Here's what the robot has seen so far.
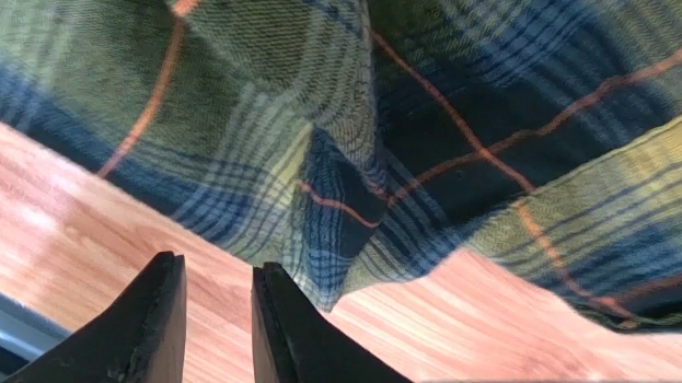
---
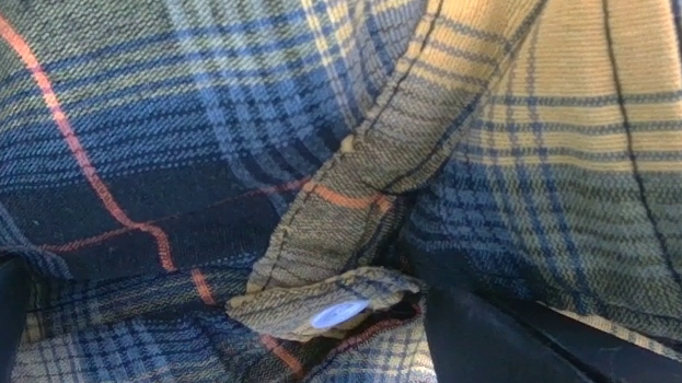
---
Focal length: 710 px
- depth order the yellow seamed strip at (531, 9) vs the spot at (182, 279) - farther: spot at (182, 279)
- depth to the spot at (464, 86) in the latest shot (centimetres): 12
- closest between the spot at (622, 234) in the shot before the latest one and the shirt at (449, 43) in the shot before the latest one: shirt at (449, 43) in the shot before the latest one
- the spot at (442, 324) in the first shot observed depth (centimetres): 24
